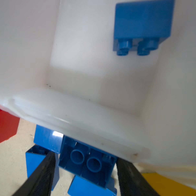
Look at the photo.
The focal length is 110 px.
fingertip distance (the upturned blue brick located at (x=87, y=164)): 9 mm
